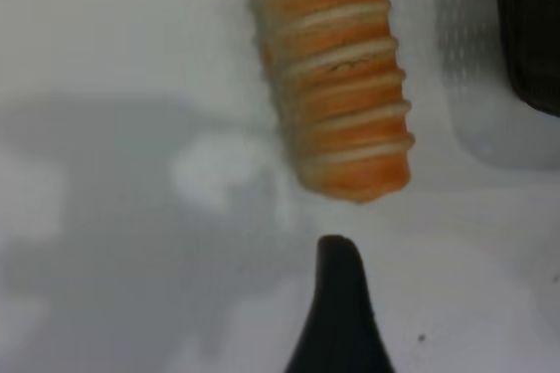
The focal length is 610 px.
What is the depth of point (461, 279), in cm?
33.8
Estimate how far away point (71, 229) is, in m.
0.293
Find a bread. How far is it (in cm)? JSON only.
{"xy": [322, 5], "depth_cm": 28.2}
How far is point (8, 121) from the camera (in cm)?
28.8
